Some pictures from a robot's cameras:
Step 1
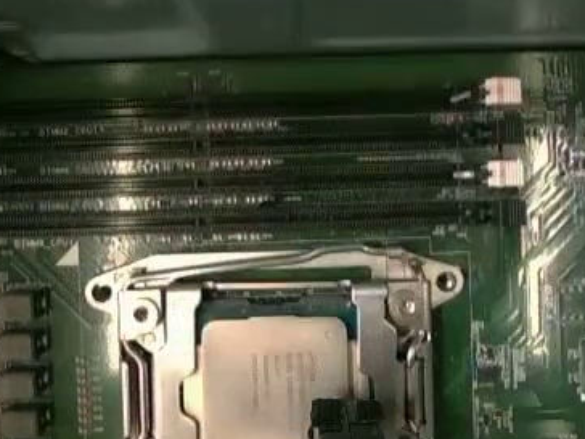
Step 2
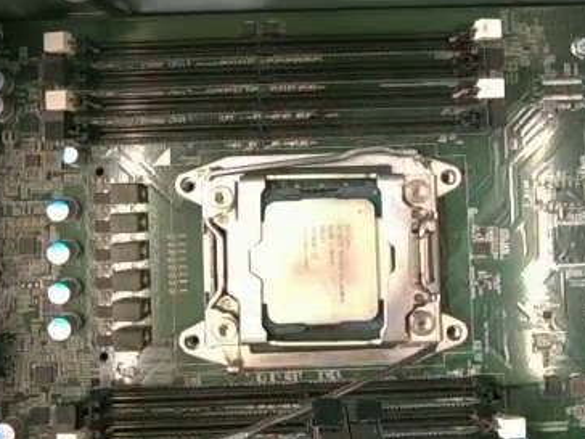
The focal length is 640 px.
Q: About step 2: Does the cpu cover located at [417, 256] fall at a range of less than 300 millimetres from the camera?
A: Yes
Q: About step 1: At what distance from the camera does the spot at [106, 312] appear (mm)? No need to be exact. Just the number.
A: 177
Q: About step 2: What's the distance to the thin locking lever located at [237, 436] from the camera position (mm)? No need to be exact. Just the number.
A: 231
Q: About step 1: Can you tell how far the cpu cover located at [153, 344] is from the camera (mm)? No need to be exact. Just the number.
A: 175
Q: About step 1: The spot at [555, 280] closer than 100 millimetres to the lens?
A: No
